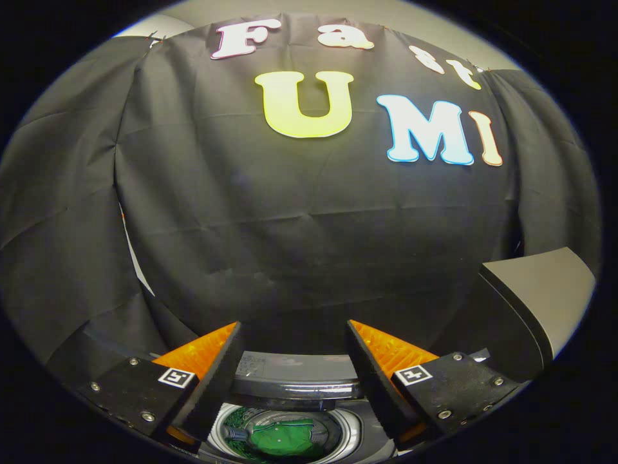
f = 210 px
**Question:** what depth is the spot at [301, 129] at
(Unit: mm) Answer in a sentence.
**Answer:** Measured from the camera, the spot at [301, 129] is 567 mm away.

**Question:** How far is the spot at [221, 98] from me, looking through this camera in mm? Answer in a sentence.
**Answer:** The camera depth at the spot at [221, 98] is 473 mm.

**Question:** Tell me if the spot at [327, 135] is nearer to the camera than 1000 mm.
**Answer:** Yes.

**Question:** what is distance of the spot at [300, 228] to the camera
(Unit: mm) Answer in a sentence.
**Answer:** The spot at [300, 228] appears at a camera distance of 638 mm.

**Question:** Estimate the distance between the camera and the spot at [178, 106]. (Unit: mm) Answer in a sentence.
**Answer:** The camera is separated from the spot at [178, 106] by 432 mm.

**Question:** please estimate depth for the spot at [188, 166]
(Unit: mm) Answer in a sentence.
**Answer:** The camera sees the spot at [188, 166] at a depth of 501 mm.

